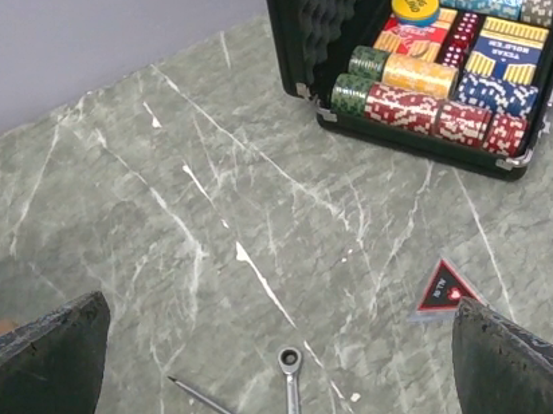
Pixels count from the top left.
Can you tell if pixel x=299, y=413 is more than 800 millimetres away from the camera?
nope
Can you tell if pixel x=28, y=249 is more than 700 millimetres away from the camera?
nope
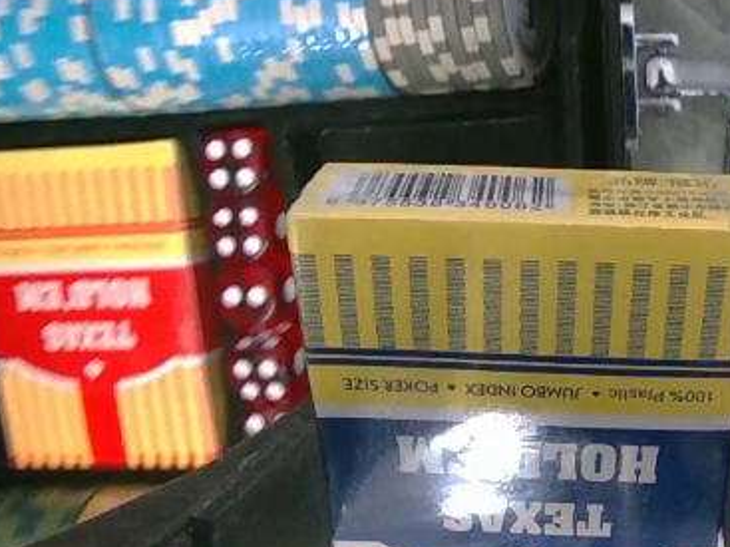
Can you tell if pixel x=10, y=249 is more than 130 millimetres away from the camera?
yep
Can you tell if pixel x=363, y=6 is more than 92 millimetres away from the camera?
yep
